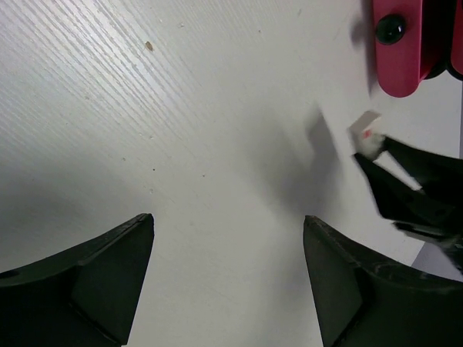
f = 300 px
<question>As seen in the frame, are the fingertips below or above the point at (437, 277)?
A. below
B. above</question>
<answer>B.</answer>
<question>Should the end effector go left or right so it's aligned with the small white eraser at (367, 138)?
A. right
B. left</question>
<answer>A.</answer>
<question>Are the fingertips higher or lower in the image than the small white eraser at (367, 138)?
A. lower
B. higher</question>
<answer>A.</answer>
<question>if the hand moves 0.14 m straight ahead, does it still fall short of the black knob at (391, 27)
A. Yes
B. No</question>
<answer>A.</answer>
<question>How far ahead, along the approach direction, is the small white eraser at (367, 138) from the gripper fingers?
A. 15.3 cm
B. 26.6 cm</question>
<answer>A.</answer>
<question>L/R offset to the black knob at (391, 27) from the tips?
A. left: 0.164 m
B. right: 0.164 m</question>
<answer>B.</answer>
